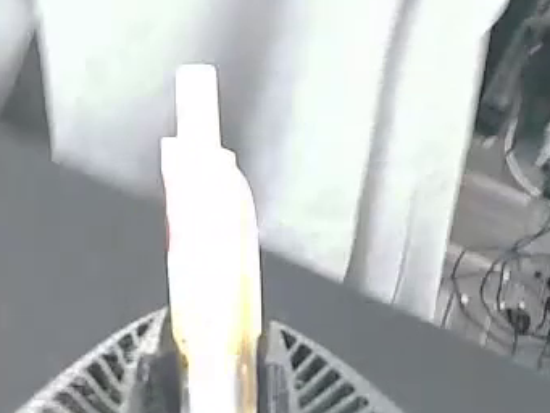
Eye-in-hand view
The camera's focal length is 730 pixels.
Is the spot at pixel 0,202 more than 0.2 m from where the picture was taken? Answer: Yes.
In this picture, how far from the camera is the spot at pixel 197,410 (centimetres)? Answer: 13.0
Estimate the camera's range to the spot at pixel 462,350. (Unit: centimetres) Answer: 42.8
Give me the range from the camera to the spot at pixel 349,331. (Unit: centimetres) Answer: 42.6
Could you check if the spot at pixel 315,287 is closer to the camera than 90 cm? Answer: Yes.
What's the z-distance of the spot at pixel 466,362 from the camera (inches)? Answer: 16.7
